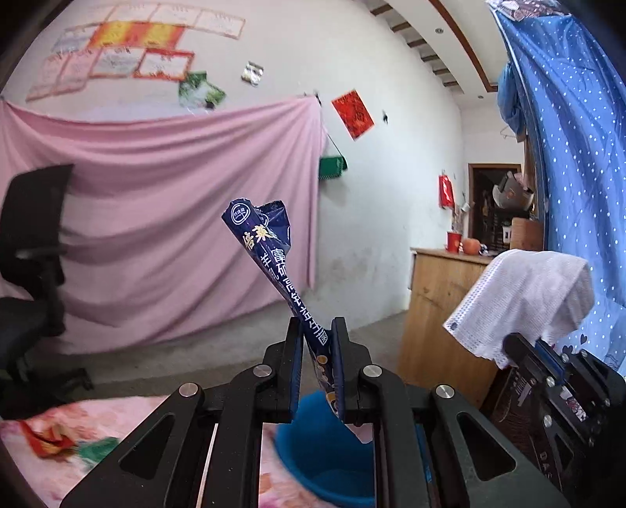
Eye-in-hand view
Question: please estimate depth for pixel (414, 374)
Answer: 77.4 cm

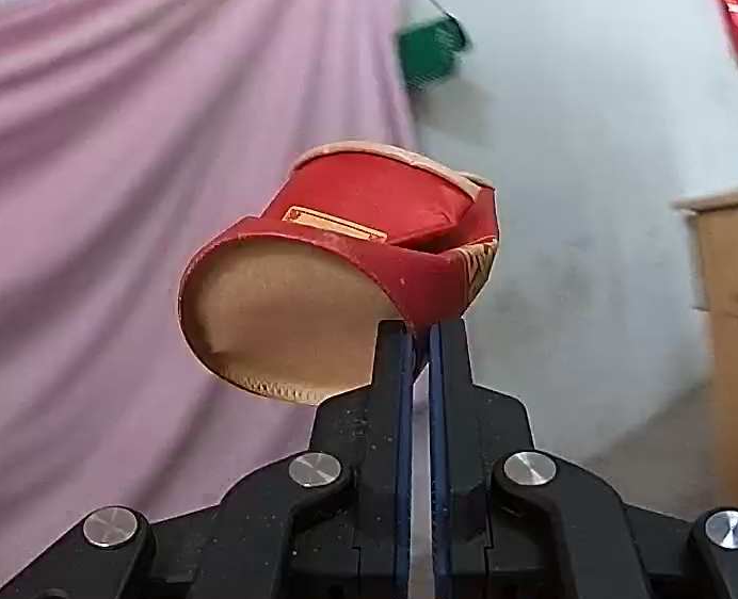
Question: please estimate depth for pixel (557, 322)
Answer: 162.7 cm

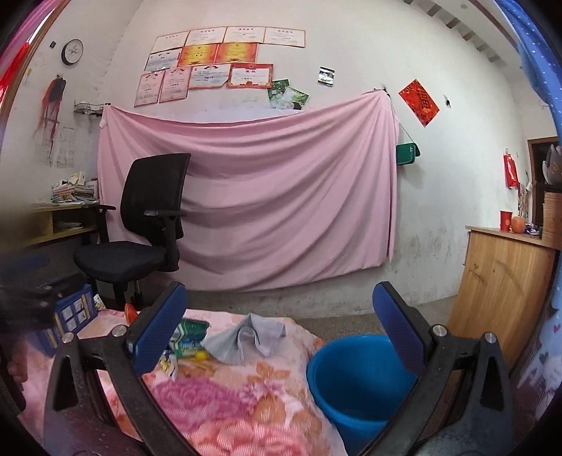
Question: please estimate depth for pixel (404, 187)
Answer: 123.2 cm

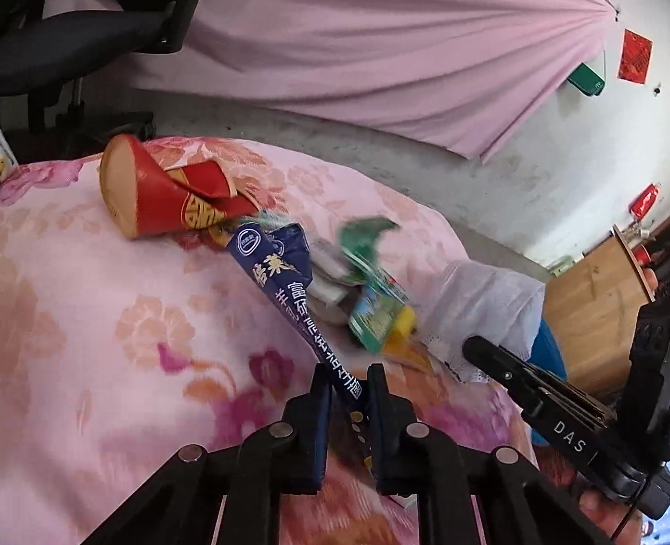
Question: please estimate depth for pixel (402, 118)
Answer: 94.3 cm

